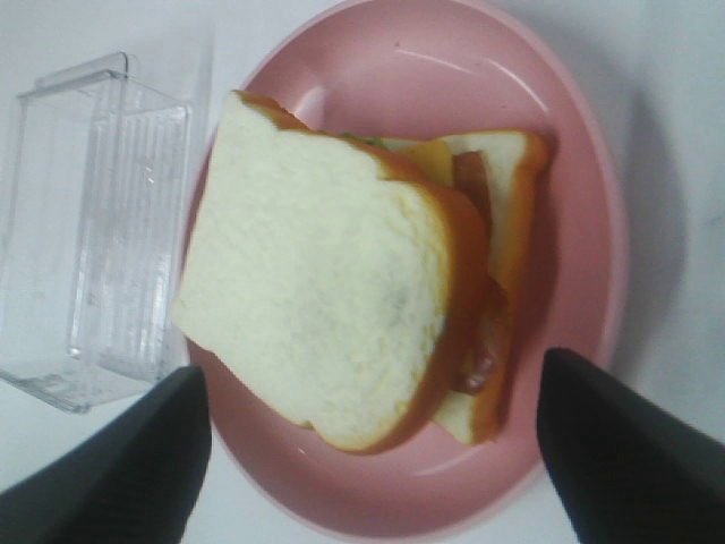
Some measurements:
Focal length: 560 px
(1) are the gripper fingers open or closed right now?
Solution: Open, spread apart
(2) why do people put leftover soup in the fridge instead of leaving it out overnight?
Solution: The cold slows bacteria growth, so the soup stays safe to eat for longer.
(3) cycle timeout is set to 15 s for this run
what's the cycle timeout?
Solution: 15 s
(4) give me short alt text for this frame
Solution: Overhead view of a filled sandwich on pink dishware, seen from a robot gripper.
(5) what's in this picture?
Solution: A sandwich made with thick white bread sits on a round pink plate, with a clear plastic container to the left and dark gripper fingers at the bottom corners.
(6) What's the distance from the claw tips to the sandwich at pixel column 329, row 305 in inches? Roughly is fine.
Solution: 3 inches
